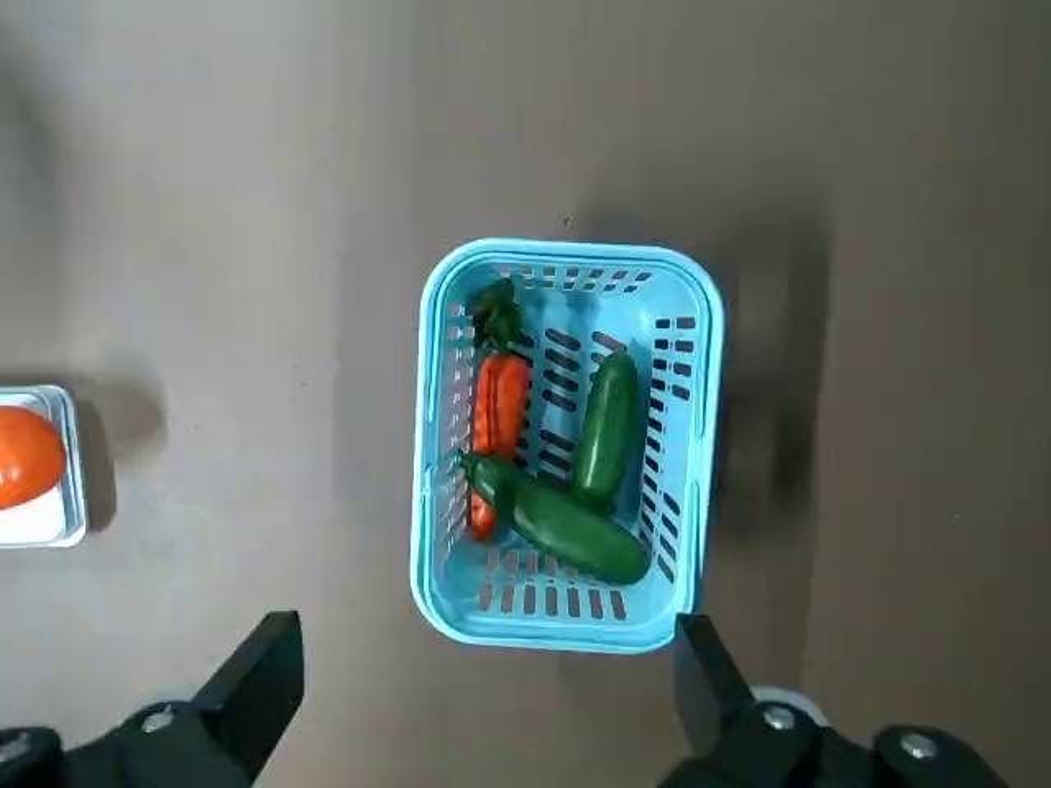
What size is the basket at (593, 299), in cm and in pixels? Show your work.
Physical size: about 27.1 cm
Edges: (554, 649), (576, 243)
Size in pixels = sqrt((576 - 554)^2 + (649 - 243)^2) = 407 px
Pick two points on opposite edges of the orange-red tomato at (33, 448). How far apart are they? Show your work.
Physical size: about 6.9 cm
Edges: (33, 412), (33, 498)
Size in pixels = 498 - 412 = 86 px
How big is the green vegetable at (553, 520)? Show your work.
Physical size: about 16.3 cm
Edges: (467, 474), (644, 570)
Size in pixels = sqrt((644 - 467)^2 + (570 - 474)^2) = 201 px
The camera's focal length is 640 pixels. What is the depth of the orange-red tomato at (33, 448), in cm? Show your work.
Distance from the camera = focal length * physical size / size in pixels = 640 * 6.9 / 86 = 51.3 cm
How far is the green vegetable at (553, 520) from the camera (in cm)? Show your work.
Distance from the camera = focal length * physical size / size in pixels = 640 * 16.3 / 201 = 51.9 cm
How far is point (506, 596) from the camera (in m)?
0.486
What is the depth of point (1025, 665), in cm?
59.2
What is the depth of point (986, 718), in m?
0.598
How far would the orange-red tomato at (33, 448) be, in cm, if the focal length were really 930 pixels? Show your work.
Distance from the camera = focal length * physical size / size in pixels = 930 * 6.9 / 86 = 74.6 cm
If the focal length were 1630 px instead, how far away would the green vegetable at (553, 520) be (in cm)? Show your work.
Distance from the camera = focal length * physical size / size in pixels = 1630 * 16.3 / 201 = 132.2 cm
